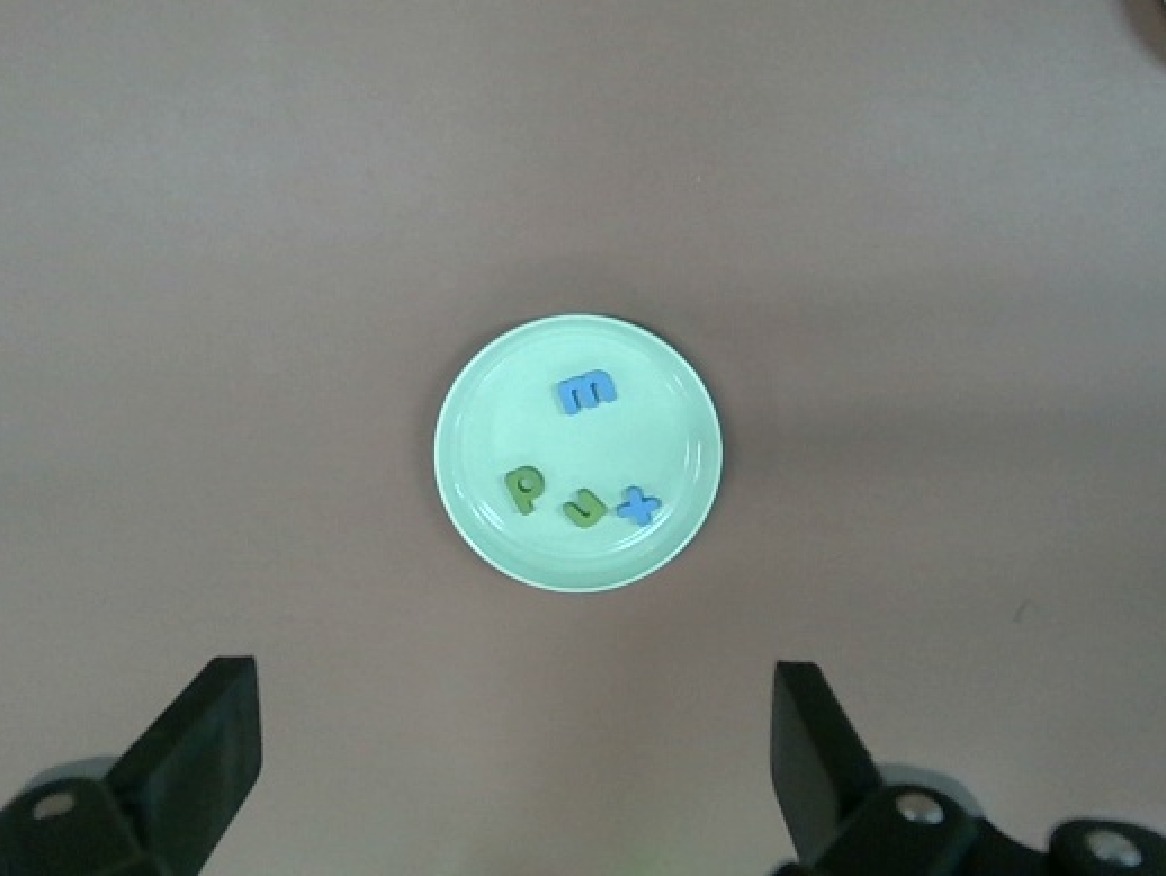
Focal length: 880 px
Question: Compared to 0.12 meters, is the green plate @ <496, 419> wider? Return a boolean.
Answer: true

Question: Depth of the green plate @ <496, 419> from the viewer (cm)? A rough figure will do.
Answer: 62 centimeters

